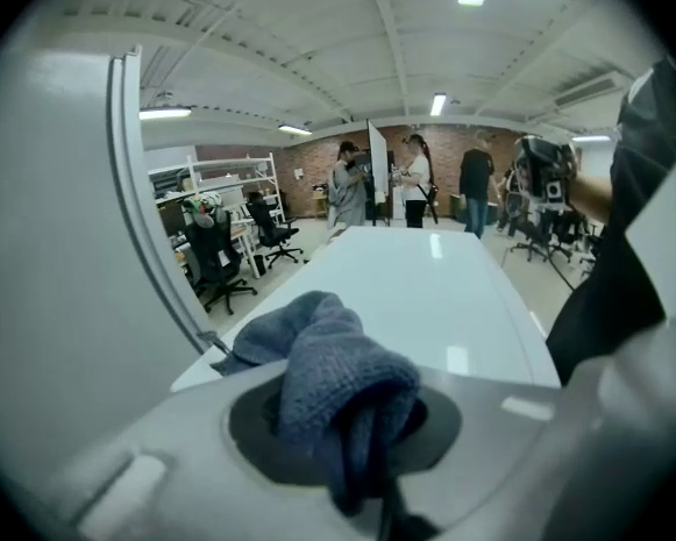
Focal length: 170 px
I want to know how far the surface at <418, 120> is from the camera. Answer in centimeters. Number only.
316.7
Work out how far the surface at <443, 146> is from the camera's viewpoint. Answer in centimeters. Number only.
321.8
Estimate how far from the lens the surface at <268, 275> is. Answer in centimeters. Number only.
231.2
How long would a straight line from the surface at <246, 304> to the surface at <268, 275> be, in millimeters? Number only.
624
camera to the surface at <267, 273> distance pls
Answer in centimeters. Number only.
233.5
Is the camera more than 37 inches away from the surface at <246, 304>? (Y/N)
Y
